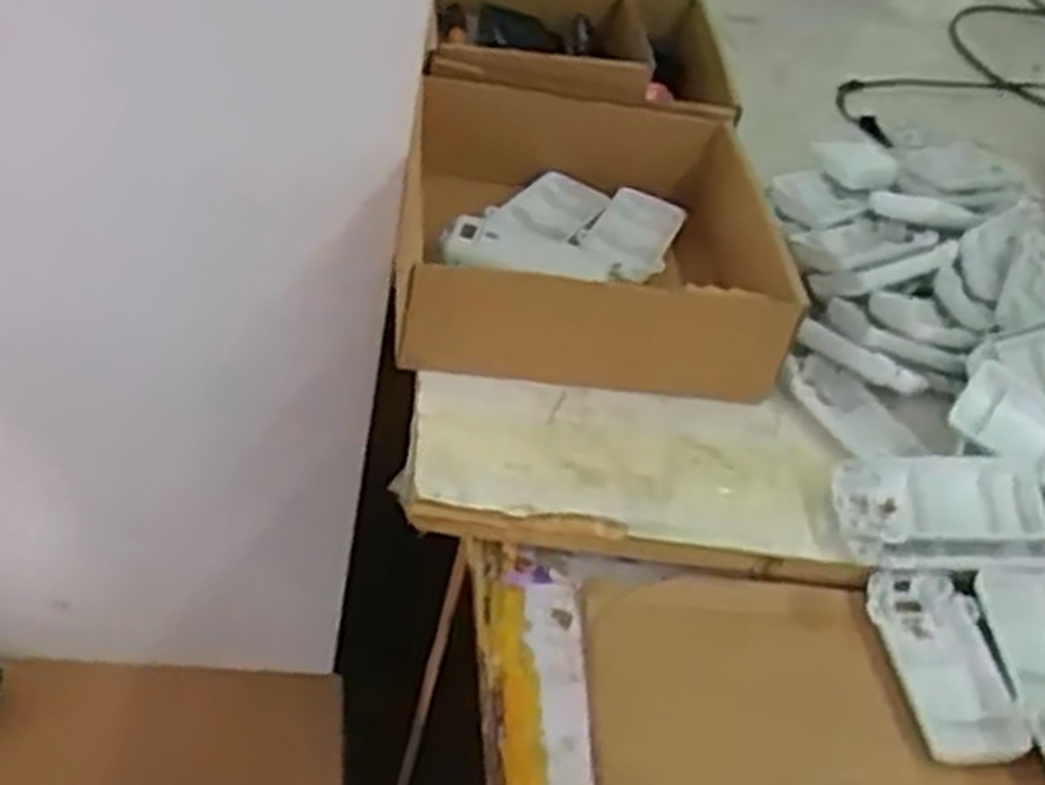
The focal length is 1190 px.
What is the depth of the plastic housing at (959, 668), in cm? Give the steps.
Edges: (904, 572), (990, 764)
Physical size ≈ 9.4 cm
Size in pixels = √((990 - 904)² + (764 - 572)²) = 210 px
Depth = focal length · physical size / size in pixels = 1190 · 9.4 / 210 = 53.3 cm
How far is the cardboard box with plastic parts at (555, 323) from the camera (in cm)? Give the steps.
Edges: (394, 296), (805, 296)
Physical size ≈ 23.6 cm
Size in pixels = 805 - 394 = 411 px
Depth = focal length · physical size / size in pixels = 1190 · 23.6 / 411 = 68.3 cm
